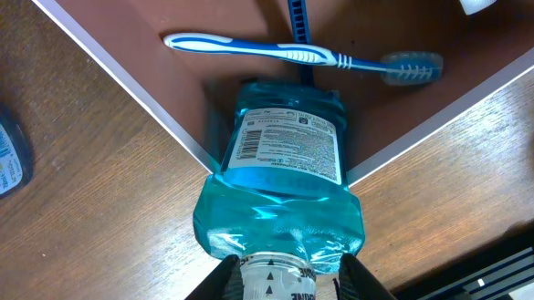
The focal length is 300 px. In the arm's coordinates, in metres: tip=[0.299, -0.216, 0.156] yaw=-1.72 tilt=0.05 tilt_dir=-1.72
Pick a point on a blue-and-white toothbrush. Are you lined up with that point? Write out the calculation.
Blue-and-white toothbrush: at (300, 55)
Going straight down, the gripper lands at: (286, 202)
Error right in the picture ≈ 0.012 m
Error up in the picture ≈ 0.051 m
Picture right, in the arm's axes = (cos(yaw), sin(yaw)) = (cos(-1.72), sin(-1.72)) = (-0.149, -0.989)
Picture up, in the arm's axes = (-sin(yaw), cos(yaw)) = (0.989, -0.149)
Move = error right × picture right + error up × picture up = 0.012 × (-0.149, -0.989) + 0.051 × (0.989, -0.149) = (0.049, -0.019) m
New position = tip + move = (0.299, -0.216) + (0.049, -0.019) = (0.348, -0.235) m
Distance to move = √(0.049² + (-0.019)²) = 0.053 m
Lined up (within 0.02 m)? 0.053 ≥ 0.02, so no
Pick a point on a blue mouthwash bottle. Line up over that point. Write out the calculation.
Blue mouthwash bottle: at (278, 173)
Going straight down, the gripper lands at: (286, 202)
Error right in the picture ≈ -0.003 m
Error up in the picture ≈ 0.008 m
Picture right, in the arm's axes = (cos(yaw), sin(yaw)) = (cos(-1.72), sin(-1.72)) = (-0.149, -0.989)
Picture up, in the arm's axes = (-sin(yaw), cos(yaw)) = (0.989, -0.149)
Move = error right × picture right + error up × picture up = -0.003 × (-0.149, -0.989) + 0.008 × (0.989, -0.149) = (0.008, 0.002) m
New position = tip + move = (0.299, -0.216) + (0.008, 0.002) = (0.307, -0.214) m
Distance to move = √(0.008² + 0.002²) = 0.008 m
Lined up to begin with (within 0.02 m)? 0.008 < 0.02, so yes
